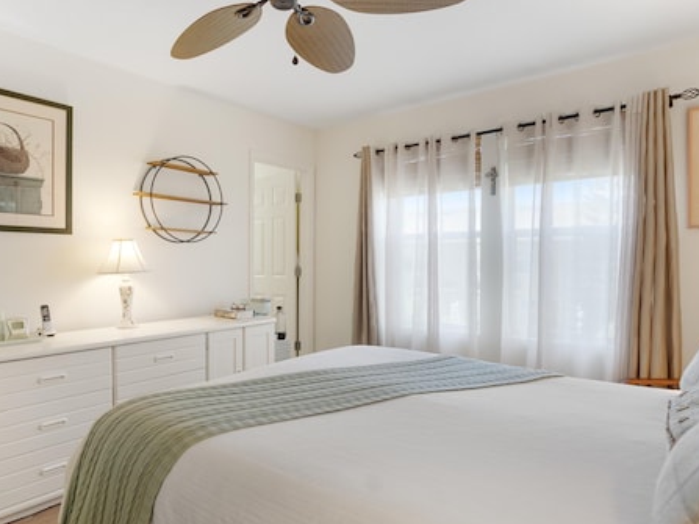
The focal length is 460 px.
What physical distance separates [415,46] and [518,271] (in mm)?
1703

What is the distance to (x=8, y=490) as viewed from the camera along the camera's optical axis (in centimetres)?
197

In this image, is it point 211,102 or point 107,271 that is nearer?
point 107,271

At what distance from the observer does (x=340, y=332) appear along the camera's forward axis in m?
4.39

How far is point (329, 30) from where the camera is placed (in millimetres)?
1780

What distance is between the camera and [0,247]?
235 centimetres

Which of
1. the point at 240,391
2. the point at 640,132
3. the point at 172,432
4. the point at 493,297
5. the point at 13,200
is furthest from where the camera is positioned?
the point at 493,297

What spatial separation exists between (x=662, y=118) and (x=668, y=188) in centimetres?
42

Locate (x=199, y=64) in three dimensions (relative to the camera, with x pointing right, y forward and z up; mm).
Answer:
(-1002, 2937, 1303)

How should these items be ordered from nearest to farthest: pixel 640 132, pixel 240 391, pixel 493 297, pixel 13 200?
pixel 240 391
pixel 13 200
pixel 640 132
pixel 493 297

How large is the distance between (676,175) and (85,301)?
3.72 m

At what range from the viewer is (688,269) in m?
2.96

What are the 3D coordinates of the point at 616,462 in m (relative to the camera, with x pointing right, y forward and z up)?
(0.66, 1.22, -0.50)

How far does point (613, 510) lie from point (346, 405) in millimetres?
809

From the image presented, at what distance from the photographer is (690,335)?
2951 millimetres

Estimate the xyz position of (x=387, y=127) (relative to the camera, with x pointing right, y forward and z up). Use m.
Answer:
(0.31, 4.10, 1.18)

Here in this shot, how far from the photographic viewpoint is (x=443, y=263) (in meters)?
3.74

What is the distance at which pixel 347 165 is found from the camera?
4.35 metres

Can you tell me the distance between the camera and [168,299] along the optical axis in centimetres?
326

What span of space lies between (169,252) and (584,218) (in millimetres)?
2881

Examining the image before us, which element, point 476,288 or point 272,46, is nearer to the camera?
point 272,46

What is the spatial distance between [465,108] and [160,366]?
2.94 meters

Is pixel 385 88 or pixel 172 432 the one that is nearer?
pixel 172 432
